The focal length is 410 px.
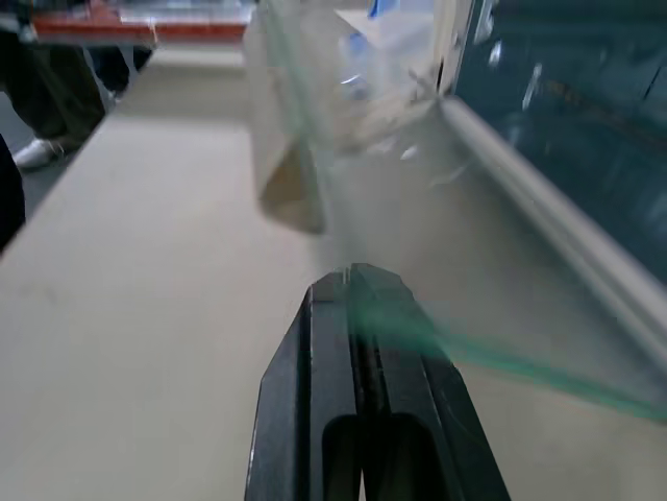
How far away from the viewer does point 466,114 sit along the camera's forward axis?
10.26 inches

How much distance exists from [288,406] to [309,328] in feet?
0.049

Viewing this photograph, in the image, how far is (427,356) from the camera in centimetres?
6.6

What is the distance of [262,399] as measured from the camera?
2.40 inches

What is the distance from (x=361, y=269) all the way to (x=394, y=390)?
1.27 inches

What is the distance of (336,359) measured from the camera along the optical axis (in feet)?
0.205

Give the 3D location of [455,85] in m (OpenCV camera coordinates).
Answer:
(0.084, -0.108, 0.268)

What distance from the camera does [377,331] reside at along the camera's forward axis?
7.0 centimetres

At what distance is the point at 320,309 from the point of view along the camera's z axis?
0.239ft

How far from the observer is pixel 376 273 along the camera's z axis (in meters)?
0.084

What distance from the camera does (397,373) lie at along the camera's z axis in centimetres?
6.3

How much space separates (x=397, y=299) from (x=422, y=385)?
18 mm

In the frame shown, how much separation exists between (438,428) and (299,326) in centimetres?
2.8

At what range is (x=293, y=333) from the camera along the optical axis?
0.071 metres

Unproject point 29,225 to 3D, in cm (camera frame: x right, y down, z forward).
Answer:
(-16.6, -1.4, 22.6)

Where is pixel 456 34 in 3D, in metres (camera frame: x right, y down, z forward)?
(0.080, -0.134, 0.253)

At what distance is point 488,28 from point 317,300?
0.819 feet
